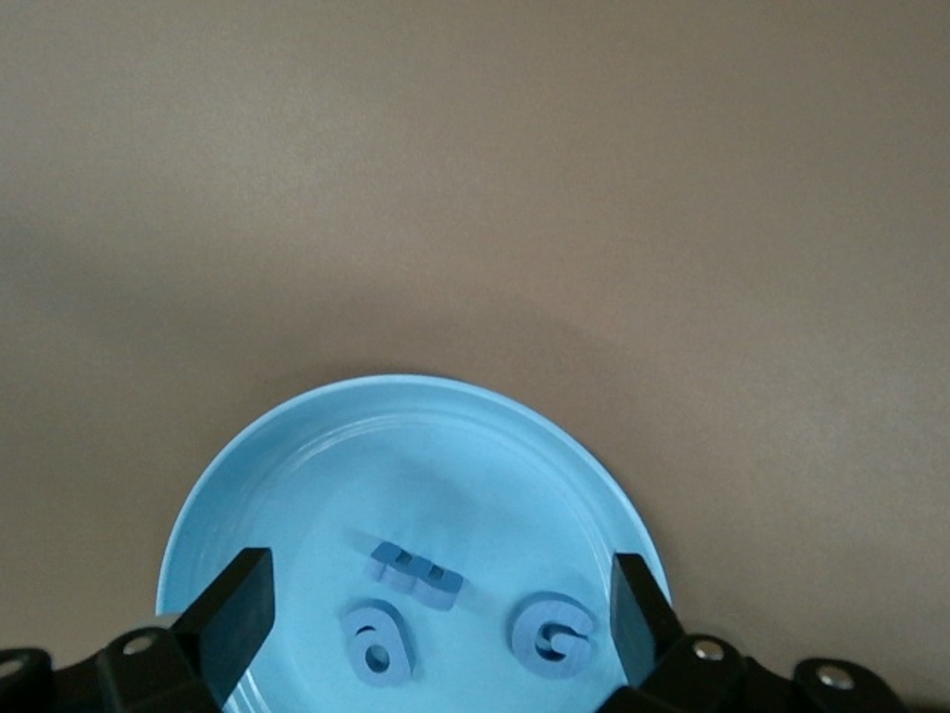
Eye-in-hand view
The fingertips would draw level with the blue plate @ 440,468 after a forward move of 6.9 cm.
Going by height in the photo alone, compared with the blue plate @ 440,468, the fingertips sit lower.
